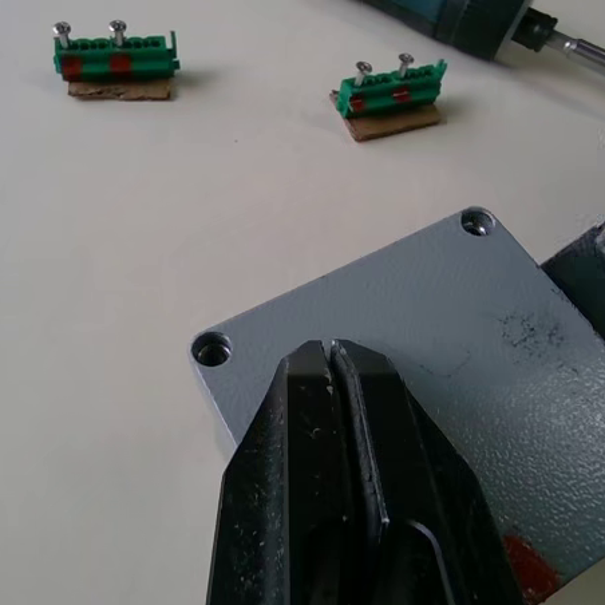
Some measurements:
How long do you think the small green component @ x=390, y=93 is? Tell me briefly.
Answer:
It comes to about 44mm.
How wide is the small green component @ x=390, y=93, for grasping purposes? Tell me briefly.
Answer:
Approximately 14mm.
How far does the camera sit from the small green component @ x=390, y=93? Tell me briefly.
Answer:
It's 209mm away.
